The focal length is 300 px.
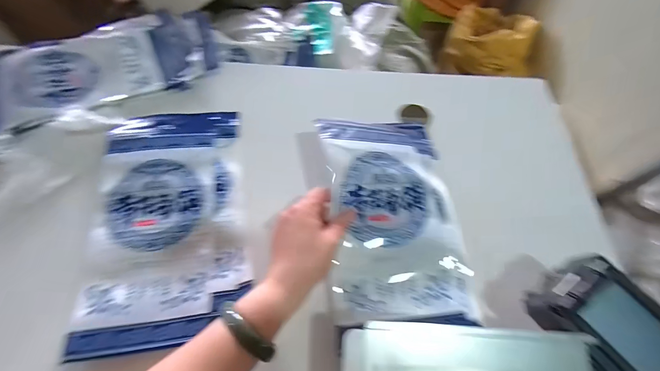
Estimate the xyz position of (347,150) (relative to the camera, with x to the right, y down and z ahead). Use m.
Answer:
(0.022, -0.044, 0.376)

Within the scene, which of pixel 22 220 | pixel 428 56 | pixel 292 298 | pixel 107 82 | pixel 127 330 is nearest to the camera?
pixel 292 298

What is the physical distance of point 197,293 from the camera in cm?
35.8

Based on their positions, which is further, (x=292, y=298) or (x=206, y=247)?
(x=206, y=247)

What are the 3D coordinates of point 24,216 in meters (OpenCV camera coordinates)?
(-0.394, 0.040, 0.384)

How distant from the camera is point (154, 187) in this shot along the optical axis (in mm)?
401

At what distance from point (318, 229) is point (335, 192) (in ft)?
0.185

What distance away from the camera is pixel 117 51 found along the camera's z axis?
1.674ft

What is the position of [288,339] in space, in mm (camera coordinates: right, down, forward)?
(-49, 182, 350)

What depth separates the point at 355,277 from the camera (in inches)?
14.04

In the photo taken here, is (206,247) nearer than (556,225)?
Yes

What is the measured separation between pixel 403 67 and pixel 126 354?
1.023 meters

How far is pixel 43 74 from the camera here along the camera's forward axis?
470 millimetres

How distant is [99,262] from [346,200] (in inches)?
12.43

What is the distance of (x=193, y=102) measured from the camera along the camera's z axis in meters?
0.489

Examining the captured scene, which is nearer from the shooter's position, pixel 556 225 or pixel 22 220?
pixel 22 220

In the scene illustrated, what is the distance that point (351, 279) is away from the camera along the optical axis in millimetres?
356

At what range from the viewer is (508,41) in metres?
1.142

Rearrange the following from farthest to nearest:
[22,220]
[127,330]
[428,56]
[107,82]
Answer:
[428,56] → [107,82] → [22,220] → [127,330]

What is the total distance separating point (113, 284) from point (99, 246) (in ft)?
0.173

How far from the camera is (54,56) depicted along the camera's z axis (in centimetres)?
49.3

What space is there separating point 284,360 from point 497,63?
1.306 metres

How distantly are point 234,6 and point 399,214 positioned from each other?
3.267 ft
